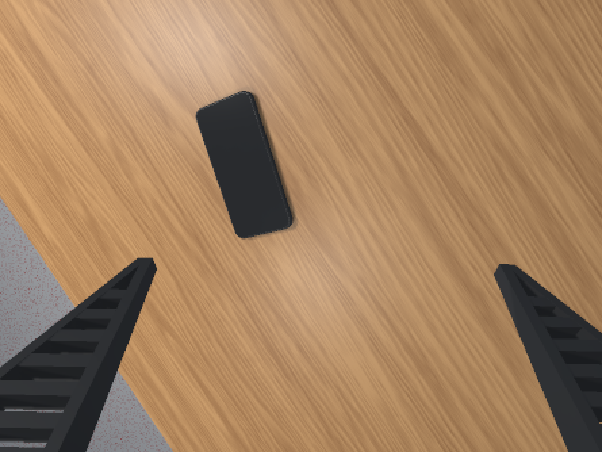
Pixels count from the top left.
Between the phone at (x=244, y=165) and the point at (x=556, y=177), the distance is 29.5 cm.
From where the picture was taken, the phone at (x=244, y=165) is about 38.8 cm away.
In this image, the depth of the point at (x=556, y=177) is roughly 29.8 cm.
